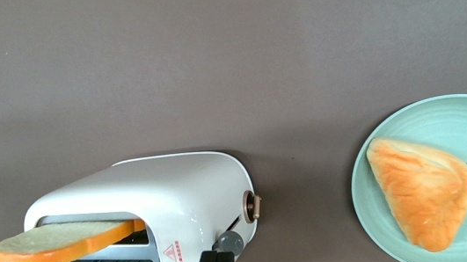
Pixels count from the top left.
Would a ruler show the bread slice at pixel x=426, y=185 as wider than 3 inches? Answer in JSON. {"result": true}
